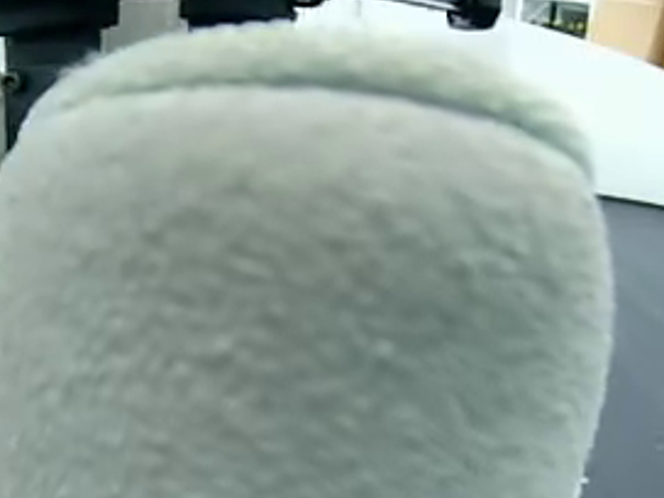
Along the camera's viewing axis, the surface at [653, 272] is 32.0 centimetres out.
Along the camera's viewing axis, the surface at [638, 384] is 20.0 centimetres out.
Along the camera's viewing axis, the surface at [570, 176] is 4.5 centimetres out.
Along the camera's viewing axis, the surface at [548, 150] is 4.5 centimetres out.
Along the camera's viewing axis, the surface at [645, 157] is 45.4 centimetres out.
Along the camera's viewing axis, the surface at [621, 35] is 289.2 centimetres out.
